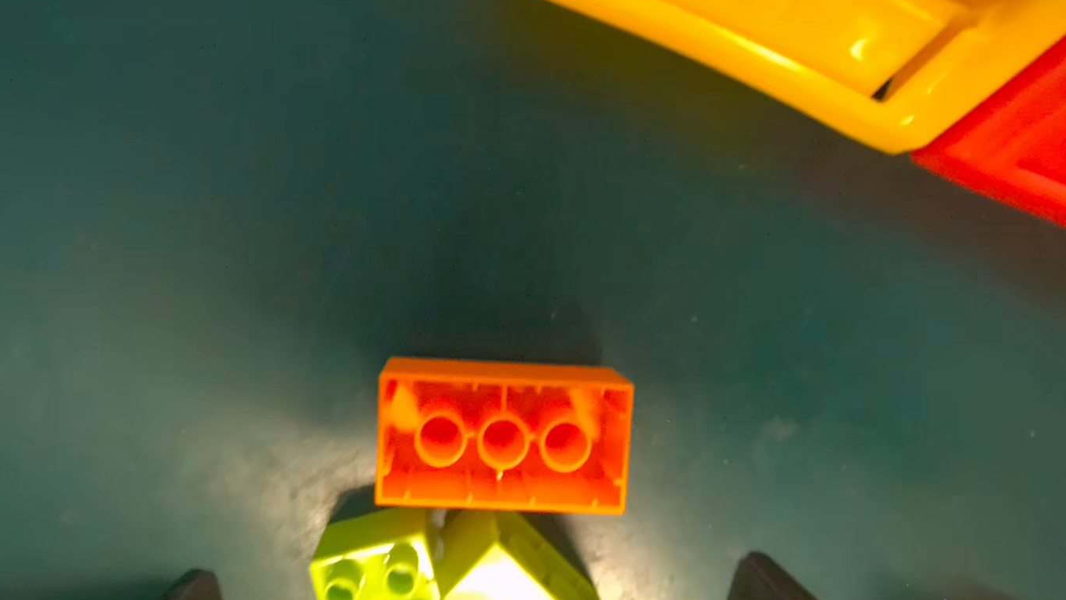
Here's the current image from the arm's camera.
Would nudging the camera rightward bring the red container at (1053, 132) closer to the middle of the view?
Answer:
yes
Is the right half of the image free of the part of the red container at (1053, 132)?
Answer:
no
